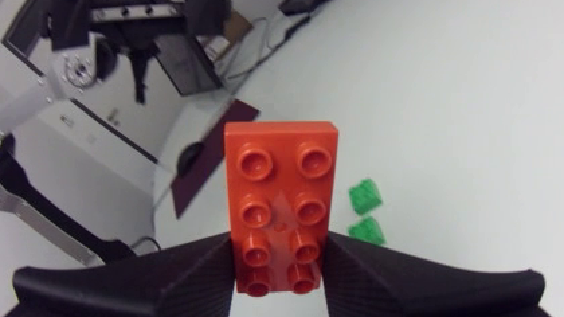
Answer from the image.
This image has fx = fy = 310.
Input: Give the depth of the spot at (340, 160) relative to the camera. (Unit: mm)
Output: About 434 millimetres
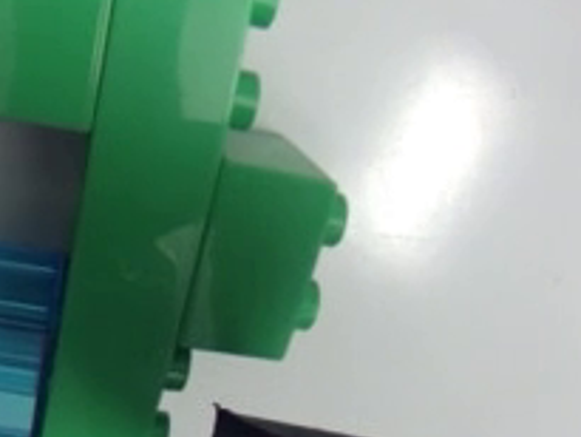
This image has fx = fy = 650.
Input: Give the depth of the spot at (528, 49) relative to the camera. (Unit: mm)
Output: About 134 millimetres
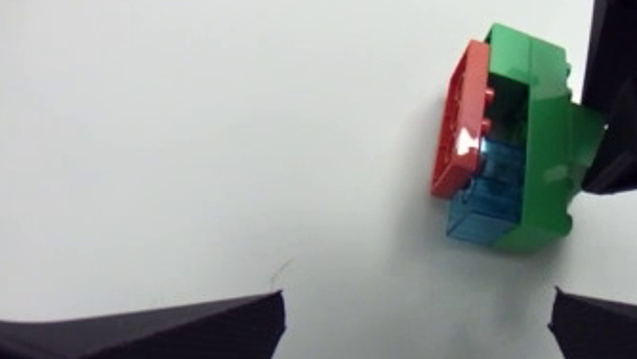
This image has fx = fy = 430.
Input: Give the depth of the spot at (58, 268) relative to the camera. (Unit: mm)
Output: About 204 millimetres
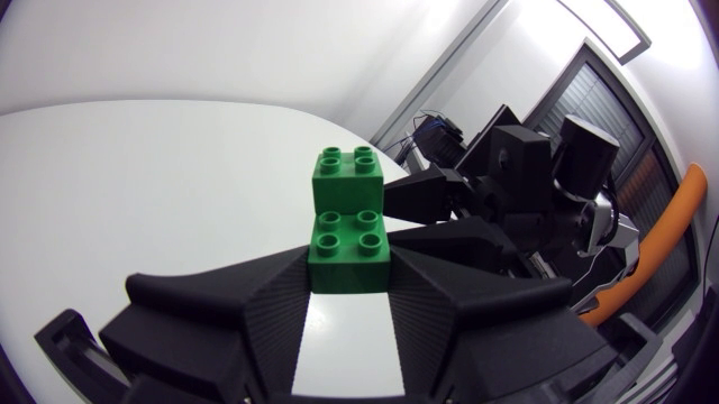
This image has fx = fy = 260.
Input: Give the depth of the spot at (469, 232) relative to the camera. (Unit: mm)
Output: About 129 millimetres
